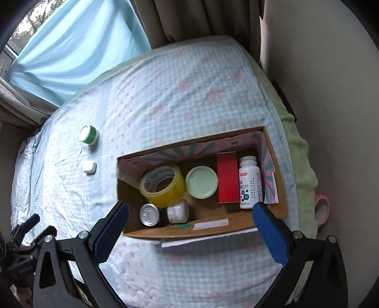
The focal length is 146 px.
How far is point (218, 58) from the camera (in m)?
0.424
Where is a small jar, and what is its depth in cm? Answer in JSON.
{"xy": [177, 213], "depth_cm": 27.8}
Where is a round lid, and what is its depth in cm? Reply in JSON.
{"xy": [201, 182], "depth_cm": 29.7}
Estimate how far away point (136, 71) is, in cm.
50.4
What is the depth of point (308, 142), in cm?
42.2
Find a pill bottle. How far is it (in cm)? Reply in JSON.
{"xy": [248, 182], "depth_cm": 26.4}
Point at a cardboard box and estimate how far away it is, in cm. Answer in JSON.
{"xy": [206, 231], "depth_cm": 22.2}
